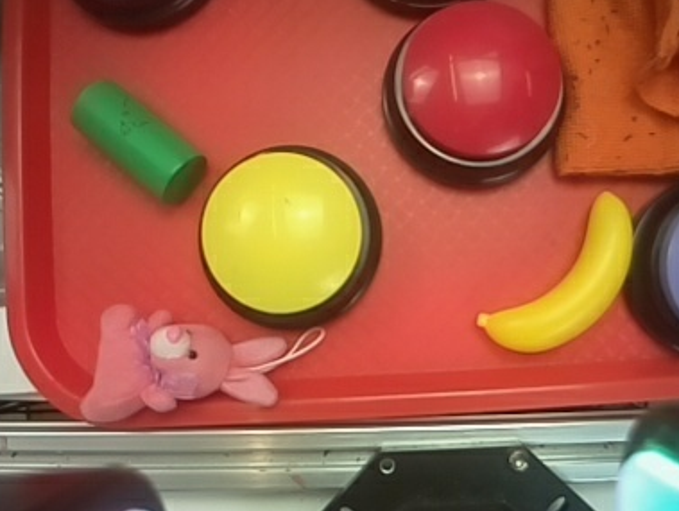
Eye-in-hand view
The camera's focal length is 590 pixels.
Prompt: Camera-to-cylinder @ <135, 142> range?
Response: 274 mm.

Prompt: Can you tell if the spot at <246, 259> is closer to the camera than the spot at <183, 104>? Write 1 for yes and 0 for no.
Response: 1

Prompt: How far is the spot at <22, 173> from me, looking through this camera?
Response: 288 mm.

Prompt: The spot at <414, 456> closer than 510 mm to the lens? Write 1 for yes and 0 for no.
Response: 1

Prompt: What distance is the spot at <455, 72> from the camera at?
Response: 260 mm.

